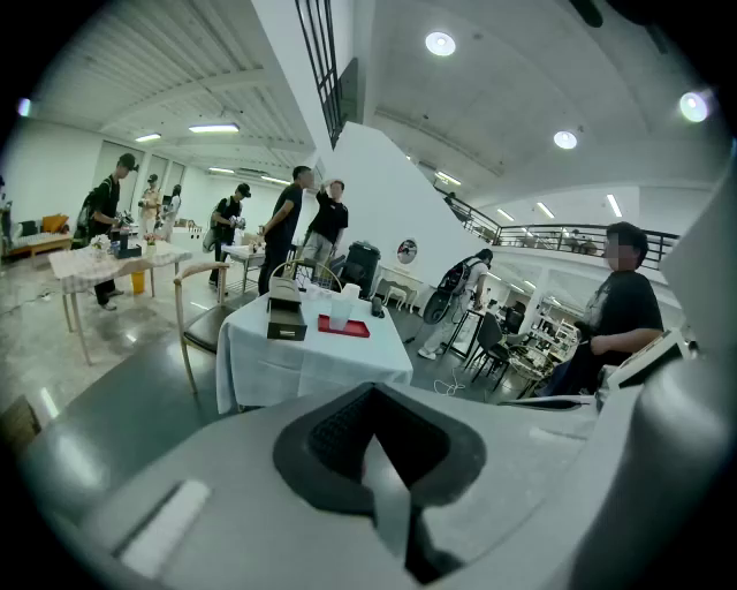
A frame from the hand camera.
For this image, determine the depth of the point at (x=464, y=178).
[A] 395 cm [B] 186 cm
[A] 395 cm
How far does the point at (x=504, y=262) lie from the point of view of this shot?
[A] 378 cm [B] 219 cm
[A] 378 cm
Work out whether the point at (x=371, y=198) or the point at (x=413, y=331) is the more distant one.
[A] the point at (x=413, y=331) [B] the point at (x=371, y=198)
[B] the point at (x=371, y=198)
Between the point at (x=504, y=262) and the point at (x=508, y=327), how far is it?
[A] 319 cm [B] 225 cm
[B] 225 cm
